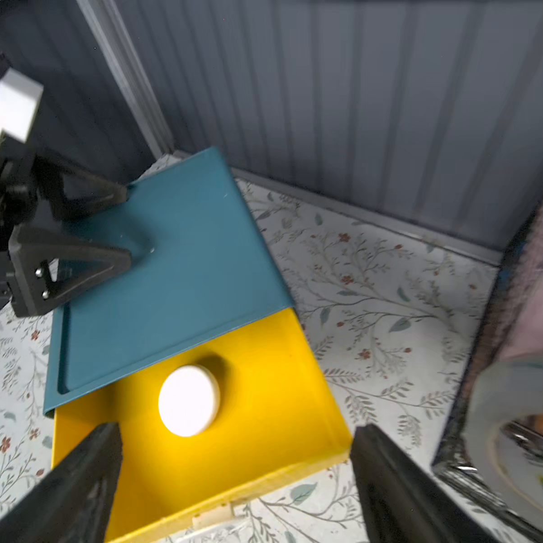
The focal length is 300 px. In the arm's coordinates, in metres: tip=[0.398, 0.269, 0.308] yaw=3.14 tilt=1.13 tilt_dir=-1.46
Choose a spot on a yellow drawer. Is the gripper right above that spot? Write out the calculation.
Yellow drawer: at (278, 432)
Spot straight below the gripper: (305, 493)
Error right in the picture ≈ -0.007 m
Error up in the picture ≈ 0.029 m
Picture right, in the arm's axes = (cos(yaw), sin(yaw)) = (cos(3.14), sin(3.14)) = (-1.000, 0.002)
Picture up, in the arm's axes = (-sin(yaw), cos(yaw)) = (-0.002, -1.000)
Move = error right · picture right + error up · picture up = -0.007 · (-1.000, 0.002) + 0.029 · (-0.002, -1.000) = (0.007, -0.029) m
Target = tip + move = (0.398, 0.269) + (0.007, -0.029) = (0.405, 0.240) m
Length of the move = √(0.007² + (-0.029)²) = 0.030 m
Lined up (within 0.02 m)? 0.030 ≥ 0.02, so no
